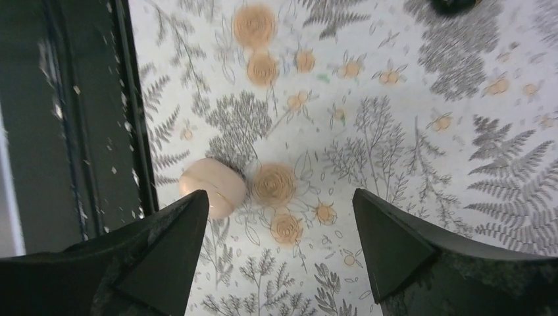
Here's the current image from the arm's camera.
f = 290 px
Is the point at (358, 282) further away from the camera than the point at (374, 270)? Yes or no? Yes.
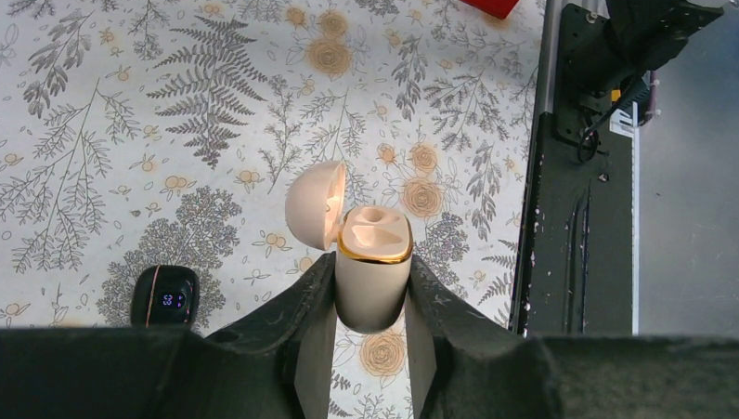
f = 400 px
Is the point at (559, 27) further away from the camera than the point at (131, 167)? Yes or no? Yes.
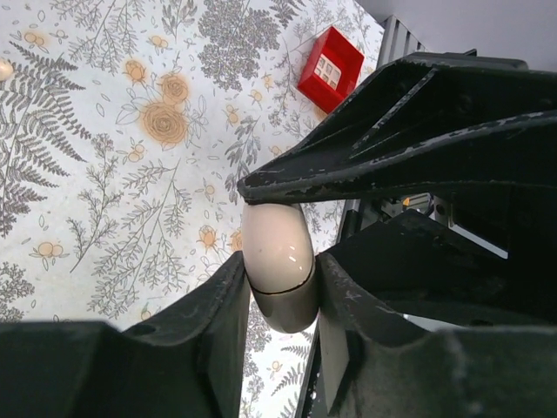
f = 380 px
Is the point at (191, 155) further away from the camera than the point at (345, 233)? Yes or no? No.
